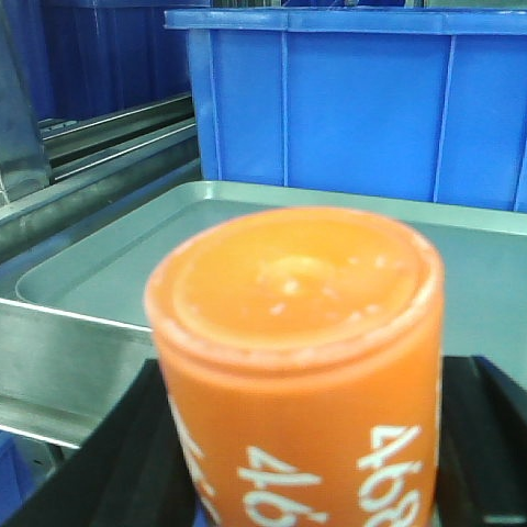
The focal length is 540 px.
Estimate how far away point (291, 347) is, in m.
0.07
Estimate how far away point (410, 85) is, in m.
0.45
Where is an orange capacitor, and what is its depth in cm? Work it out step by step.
Location: (298, 317)
Edge pixels: (161, 367), (439, 367)
Span in the image = 439 - 161 = 278 px
Physical span ≈ 4.2 cm
Distance = focal length · physical span / span in the image = 540 · 4.2 / 278 = 8.2 cm
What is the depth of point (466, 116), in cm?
45.2
